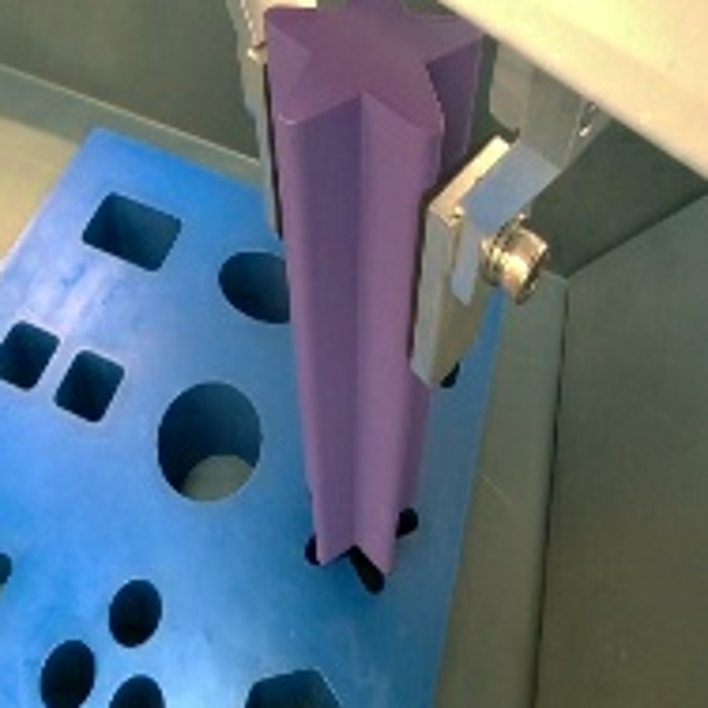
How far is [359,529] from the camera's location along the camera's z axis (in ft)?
0.67

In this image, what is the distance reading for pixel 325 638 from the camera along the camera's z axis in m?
0.21

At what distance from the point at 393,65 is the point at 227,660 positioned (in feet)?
0.53

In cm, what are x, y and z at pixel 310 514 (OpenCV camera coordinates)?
(-1.7, 4.8, 23.2)

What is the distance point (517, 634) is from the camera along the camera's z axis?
10.56 inches

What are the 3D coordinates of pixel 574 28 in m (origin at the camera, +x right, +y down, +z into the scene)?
(0.028, -0.031, 0.075)

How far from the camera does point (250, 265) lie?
0.962 feet

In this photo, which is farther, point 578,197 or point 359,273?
point 578,197

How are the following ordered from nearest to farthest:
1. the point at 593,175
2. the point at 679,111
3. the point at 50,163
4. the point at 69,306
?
the point at 679,111 → the point at 69,306 → the point at 593,175 → the point at 50,163

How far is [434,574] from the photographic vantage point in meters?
0.23

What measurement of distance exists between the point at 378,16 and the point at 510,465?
223mm

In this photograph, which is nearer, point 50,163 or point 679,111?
point 679,111

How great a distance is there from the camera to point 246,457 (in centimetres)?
28.2

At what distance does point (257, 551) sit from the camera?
0.22 metres

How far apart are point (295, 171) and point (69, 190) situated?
0.760ft

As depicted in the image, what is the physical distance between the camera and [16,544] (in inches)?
8.43

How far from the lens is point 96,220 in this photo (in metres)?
0.29

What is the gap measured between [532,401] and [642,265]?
80mm

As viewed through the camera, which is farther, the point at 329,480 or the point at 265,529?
the point at 265,529

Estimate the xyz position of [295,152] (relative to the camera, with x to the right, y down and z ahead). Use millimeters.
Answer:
(-11, -27, 108)

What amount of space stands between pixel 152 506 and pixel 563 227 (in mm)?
260

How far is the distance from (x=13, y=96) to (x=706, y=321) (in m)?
0.43

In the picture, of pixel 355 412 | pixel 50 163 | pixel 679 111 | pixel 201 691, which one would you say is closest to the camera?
pixel 679 111
